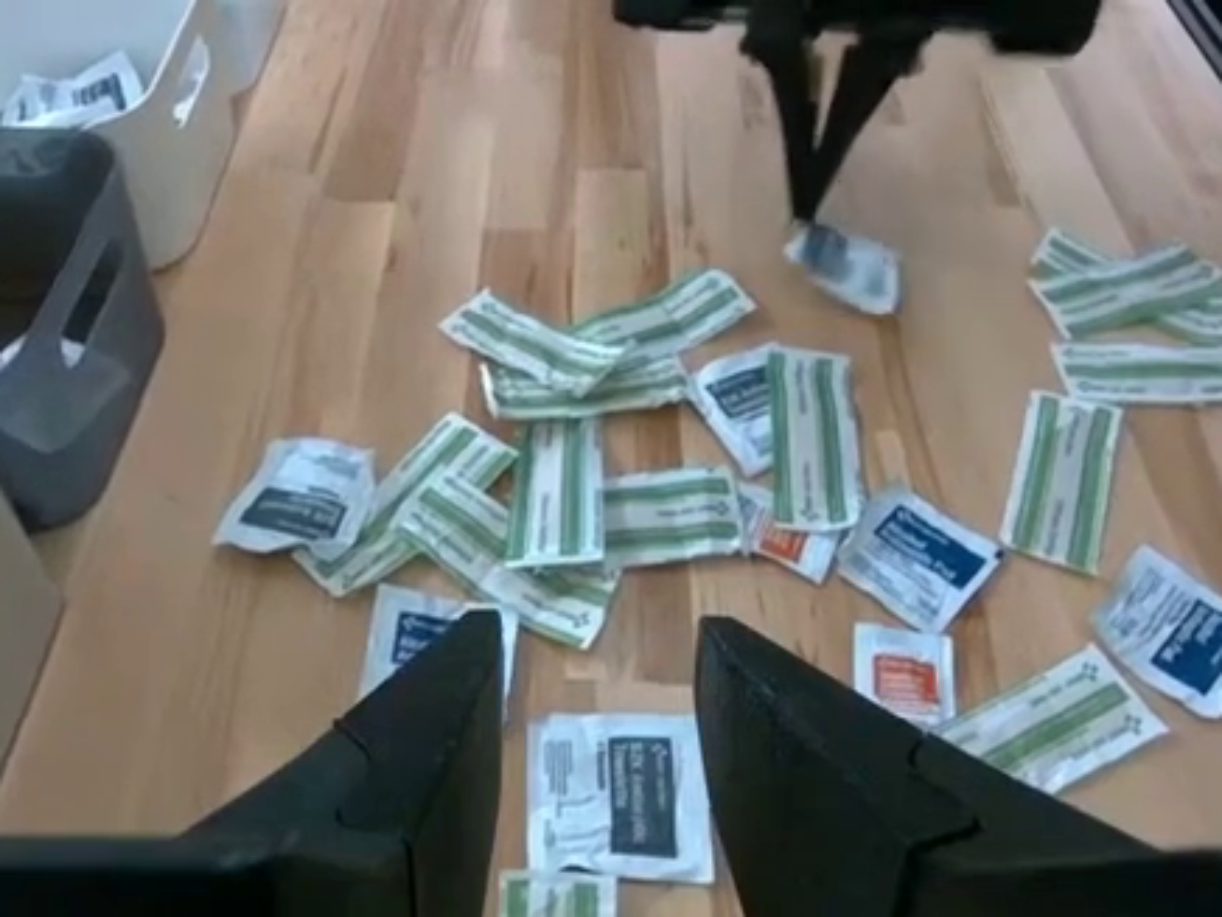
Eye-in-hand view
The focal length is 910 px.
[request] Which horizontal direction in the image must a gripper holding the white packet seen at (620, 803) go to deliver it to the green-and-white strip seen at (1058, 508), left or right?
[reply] right
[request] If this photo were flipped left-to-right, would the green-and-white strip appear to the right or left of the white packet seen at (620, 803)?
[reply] left
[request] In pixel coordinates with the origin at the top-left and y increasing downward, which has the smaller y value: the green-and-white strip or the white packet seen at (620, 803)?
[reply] the green-and-white strip
